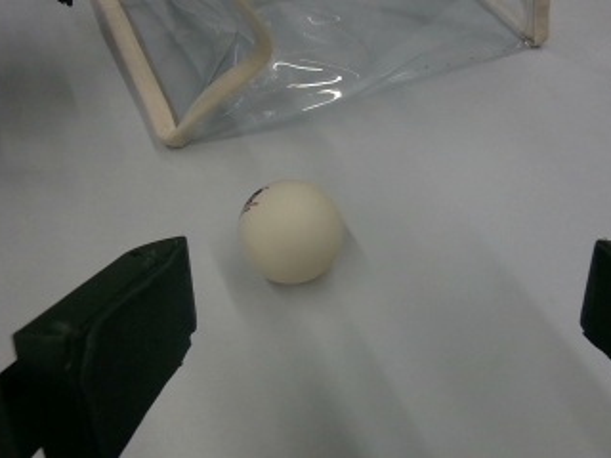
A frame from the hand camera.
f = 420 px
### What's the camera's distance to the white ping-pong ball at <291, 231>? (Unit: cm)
14 cm.

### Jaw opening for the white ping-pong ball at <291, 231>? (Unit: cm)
4 cm.

